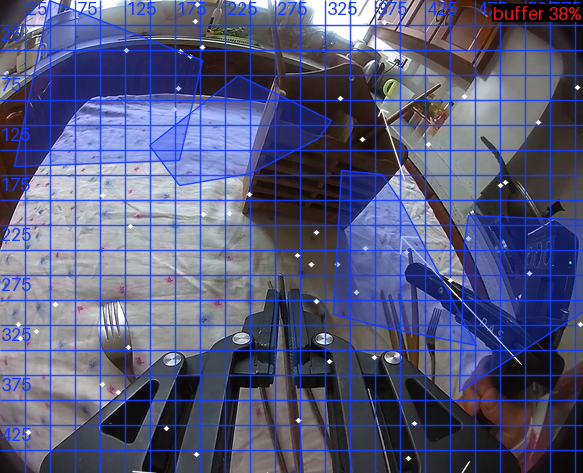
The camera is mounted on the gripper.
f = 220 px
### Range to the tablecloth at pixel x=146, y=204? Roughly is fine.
208 millimetres

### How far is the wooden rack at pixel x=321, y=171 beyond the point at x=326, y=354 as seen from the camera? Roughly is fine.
146 millimetres

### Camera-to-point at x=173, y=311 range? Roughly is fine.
163 millimetres

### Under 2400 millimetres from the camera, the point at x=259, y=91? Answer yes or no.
yes

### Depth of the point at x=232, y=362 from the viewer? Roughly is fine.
61 millimetres

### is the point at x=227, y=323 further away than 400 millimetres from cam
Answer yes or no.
no

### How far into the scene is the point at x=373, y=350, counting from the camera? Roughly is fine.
205 millimetres

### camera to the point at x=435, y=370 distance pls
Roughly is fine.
210 millimetres

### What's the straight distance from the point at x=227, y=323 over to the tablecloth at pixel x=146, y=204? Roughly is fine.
150 millimetres

